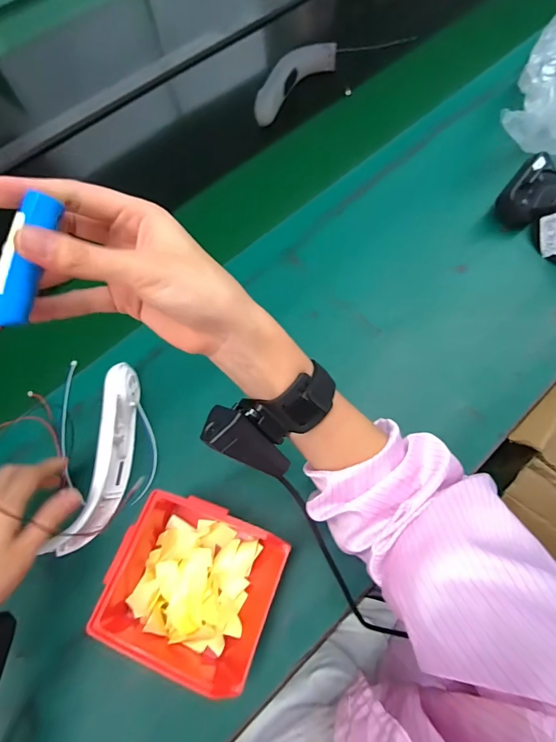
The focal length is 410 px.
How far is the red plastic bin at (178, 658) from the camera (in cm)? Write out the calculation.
Edge pixels: (225, 508), (158, 674)
Actual size ≈ 16.0 cm
Size in the image = √((225 - 158)² + (674 - 508)²) = 179 px
Distance = focal length × actual size / size in the image = 410 × 16.0 / 179 = 36.6 cm
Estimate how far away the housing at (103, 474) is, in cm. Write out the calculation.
Edge pixels: (131, 367), (60, 556)
Actual size ≈ 20.9 cm
Size in the image = √((131 - 60)² + (556 - 367)²) = 202 px
Distance = focal length × actual size / size in the image = 410 × 20.9 / 202 = 42.4 cm
